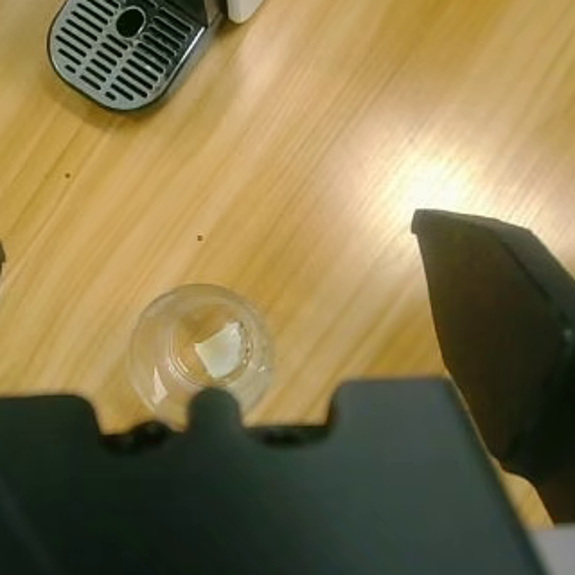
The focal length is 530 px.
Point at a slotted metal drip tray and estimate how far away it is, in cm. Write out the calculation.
Location: (123, 44)
Endpoints: (63, 8), (175, 80)
Span in the image = √((175 - 63)² + (80 - 8)²) = 133 px
Actual span ≈ 8.3 cm
Distance from the camera = focal length × actual span / span in the image = 530 × 8.3 / 133 = 33.1 cm
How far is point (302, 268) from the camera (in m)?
0.337
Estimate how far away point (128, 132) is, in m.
0.350
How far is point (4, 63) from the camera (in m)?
0.358
